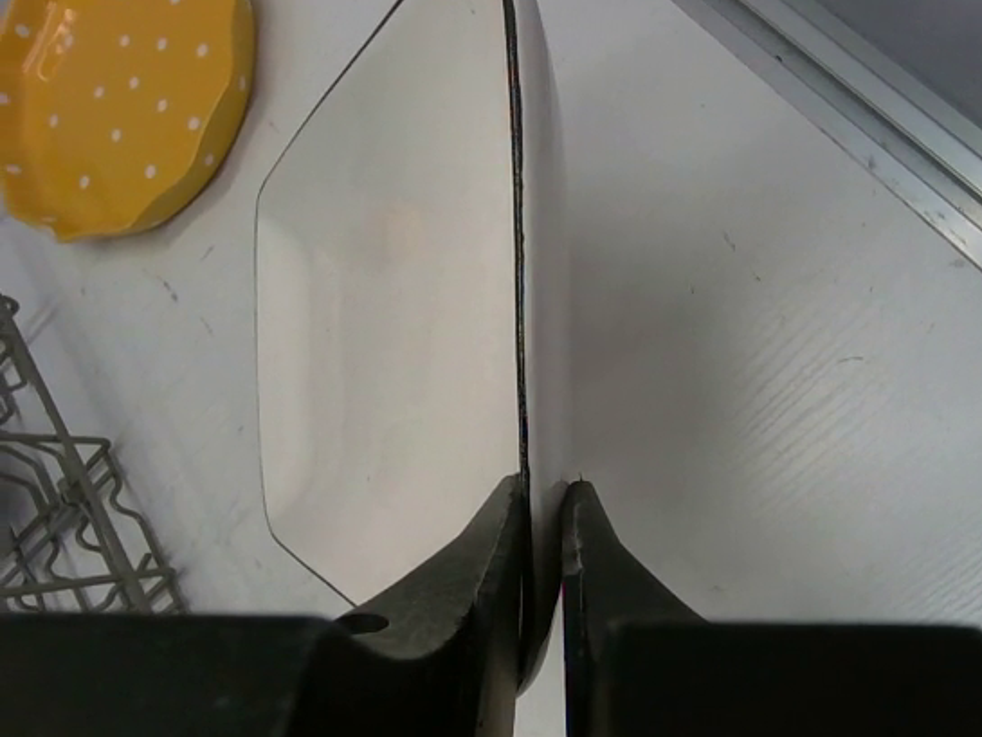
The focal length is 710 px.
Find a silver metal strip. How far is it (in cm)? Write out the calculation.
Location: (901, 148)
Endpoints: (900, 198), (969, 119)
Apparent size = sqrt((969 - 900)**2 + (198 - 119)**2) = 105 px
Physical size ~ 4.0 cm
Distance = focal length * physical size / apparent size = 710 * 4.0 / 105 = 27.0 cm
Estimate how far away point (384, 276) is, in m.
0.187
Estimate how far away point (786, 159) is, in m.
0.274
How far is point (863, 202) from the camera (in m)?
0.262
